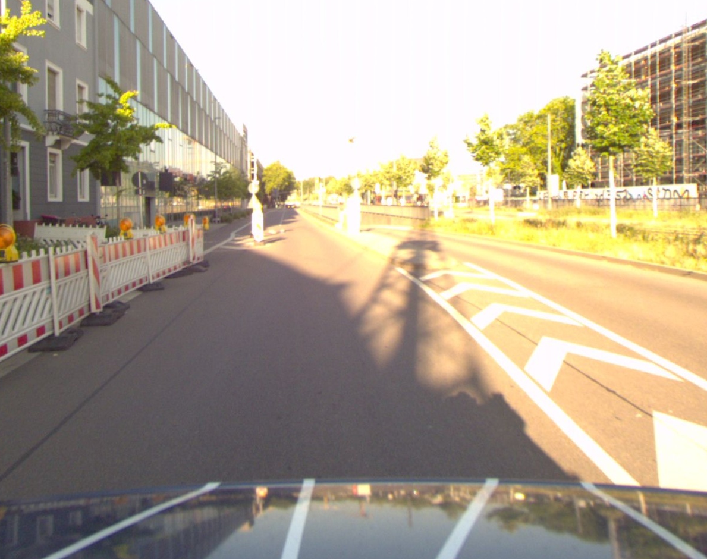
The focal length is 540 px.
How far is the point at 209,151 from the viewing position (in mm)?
68504

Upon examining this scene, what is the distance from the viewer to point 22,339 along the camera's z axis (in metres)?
5.44

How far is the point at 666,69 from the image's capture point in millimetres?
66566

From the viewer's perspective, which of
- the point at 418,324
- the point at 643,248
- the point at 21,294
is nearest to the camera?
the point at 21,294

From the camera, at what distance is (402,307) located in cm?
875

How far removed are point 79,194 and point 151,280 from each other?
18.4 meters

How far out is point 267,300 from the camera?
9531mm

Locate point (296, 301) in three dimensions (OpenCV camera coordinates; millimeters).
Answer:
(-1025, 342, 9368)

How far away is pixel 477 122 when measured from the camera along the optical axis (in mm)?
27038

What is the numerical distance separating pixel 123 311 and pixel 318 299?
3263 mm

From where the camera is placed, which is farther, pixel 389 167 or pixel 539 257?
pixel 389 167

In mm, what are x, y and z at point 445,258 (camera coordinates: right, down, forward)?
(2552, -671, 15761)

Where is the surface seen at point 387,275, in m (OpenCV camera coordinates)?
(0.72, -0.14, 12.39)

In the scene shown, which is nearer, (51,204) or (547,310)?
(547,310)

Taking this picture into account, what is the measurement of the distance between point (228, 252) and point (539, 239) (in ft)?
35.7

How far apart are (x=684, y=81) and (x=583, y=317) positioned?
63.8 metres

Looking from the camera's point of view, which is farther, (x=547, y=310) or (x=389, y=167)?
(x=389, y=167)

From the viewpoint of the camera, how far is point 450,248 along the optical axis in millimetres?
18879

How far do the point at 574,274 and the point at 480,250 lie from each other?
6035mm

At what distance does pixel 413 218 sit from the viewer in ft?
136

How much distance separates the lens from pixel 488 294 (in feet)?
31.7

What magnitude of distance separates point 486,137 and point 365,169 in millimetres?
40342

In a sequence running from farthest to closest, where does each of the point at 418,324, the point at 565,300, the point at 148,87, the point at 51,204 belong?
the point at 148,87 > the point at 51,204 > the point at 565,300 > the point at 418,324
